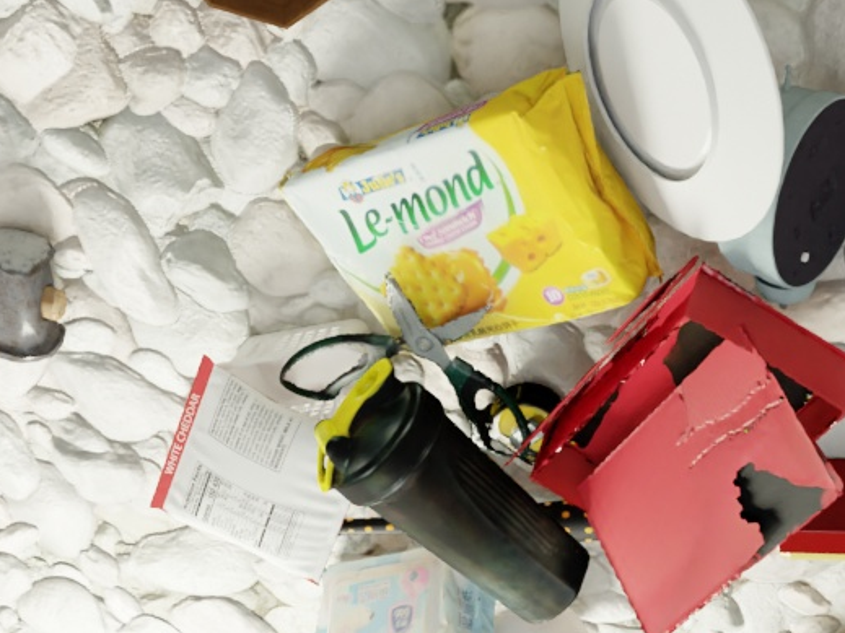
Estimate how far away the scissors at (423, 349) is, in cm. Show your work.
Edge pixels: (293, 353), (539, 422)
Physical size across the view: about 18.2 cm
Apparent size = sqrt((539 - 293)^2 + (422 - 353)^2) = 255 px
Focal length: about 1490 px
Distance = focal length * physical size / apparent size = 1490 * 18.2 / 255 = 106.3 cm
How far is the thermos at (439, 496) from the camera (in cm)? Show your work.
Edge pixels: (341, 416), (583, 580)
Physical size across the view: about 20.9 cm
Apparent size = sqrt((583 - 341)^2 + (580 - 416)^2) = 292 px
Distance = focal length * physical size / apparent size = 1490 * 20.9 / 292 = 106.6 cm
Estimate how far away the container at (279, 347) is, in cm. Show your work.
Edge pixels: (217, 361), (354, 360)
Physical size across the view: about 10.5 cm
Apparent size = sqrt((354 - 217)^2 + (361 - 360)^2) = 137 px
Distance = focal length * physical size / apparent size = 1490 * 10.5 / 137 = 114.2 cm
